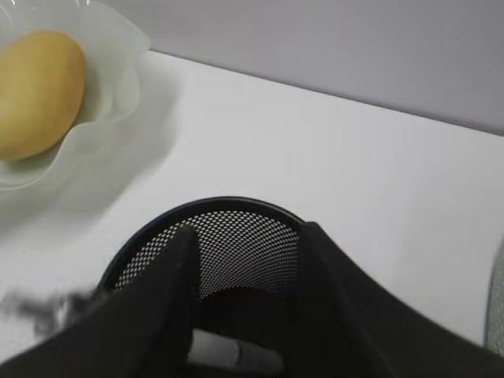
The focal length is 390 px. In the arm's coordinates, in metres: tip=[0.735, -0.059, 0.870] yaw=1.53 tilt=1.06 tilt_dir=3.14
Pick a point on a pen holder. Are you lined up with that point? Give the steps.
Pen holder: at (236, 228)
Going straight down, the gripper lands at: (259, 328)
Error right in the picture ~ -0.007 m
Error up in the picture ~ 0.027 m
Picture right, in the arm's axes = (cos(yaw), sin(yaw)) = (cos(1.53), sin(1.53)) = (0.041, 0.999)
Picture up, in the arm's axes = (-sin(yaw), cos(yaw)) = (-0.999, 0.041)
Move = error right * picture right + error up * picture up = -0.007 * (0.041, 0.999) + 0.027 * (-0.999, 0.041) = (-0.027, -0.006) m
Goal = tip + move = (0.735, -0.059) + (-0.027, -0.006) = (0.708, -0.065) m
Length of the move = sqrt((-0.027)**2 + (-0.006)**2) = 0.028 m
Lined up (within 0.02 m)? 0.028 >= 0.02, so no
